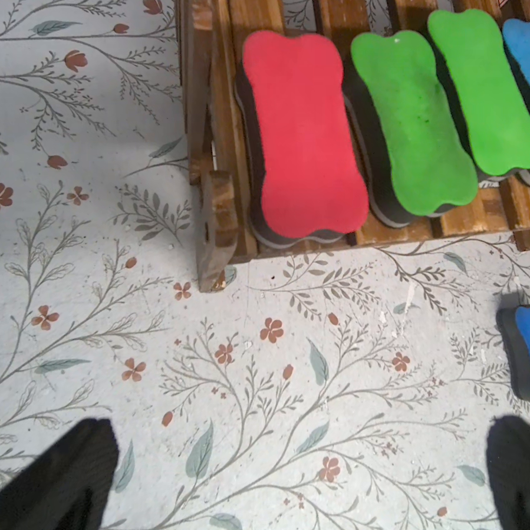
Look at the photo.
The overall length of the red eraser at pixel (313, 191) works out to 2.6 in.
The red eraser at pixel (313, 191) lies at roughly 5.0 in from the camera.
